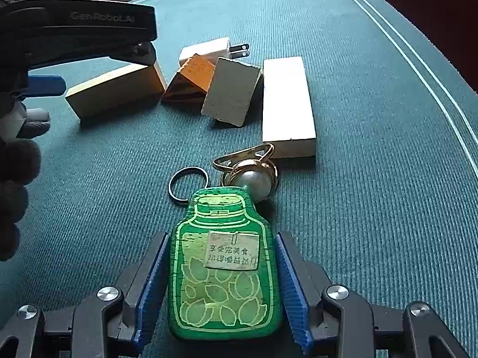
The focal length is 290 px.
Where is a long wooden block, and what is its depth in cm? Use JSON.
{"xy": [288, 126], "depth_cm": 15.6}
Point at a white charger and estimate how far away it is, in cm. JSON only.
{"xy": [211, 51], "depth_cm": 22.2}
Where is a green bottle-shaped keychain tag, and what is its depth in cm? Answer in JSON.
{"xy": [223, 285], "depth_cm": 9.8}
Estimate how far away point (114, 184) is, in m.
0.178
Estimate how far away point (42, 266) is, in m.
0.146
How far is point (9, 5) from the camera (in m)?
0.080
